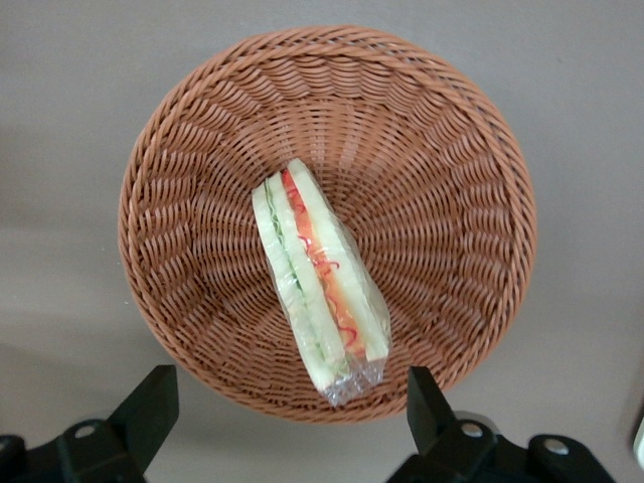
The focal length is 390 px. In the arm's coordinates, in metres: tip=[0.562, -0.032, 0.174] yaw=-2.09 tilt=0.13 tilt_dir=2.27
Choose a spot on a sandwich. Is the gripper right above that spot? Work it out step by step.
Sandwich: at (317, 280)
Going straight down, the gripper lands at: (308, 300)
Gap right in the picture: about 0.006 m
Gap up in the picture: about 0.010 m
Picture right, in the arm's axes = (cos(yaw), sin(yaw)) = (cos(-2.09), sin(-2.09)) = (-0.496, -0.868)
Picture up, in the arm's axes = (-sin(yaw), cos(yaw)) = (0.868, -0.496)
Move = gap right * picture right + gap up * picture up = 0.006 * (-0.496, -0.868) + 0.010 * (0.868, -0.496) = (0.006, -0.010) m
Goal = tip + move = (0.562, -0.032) + (0.006, -0.010) = (0.568, -0.042) m
Distance to move = sqrt(0.006^2 + (-0.010)^2) = 0.012 m
Lined up (within 0.02 m)? 0.012 < 0.02, so yes
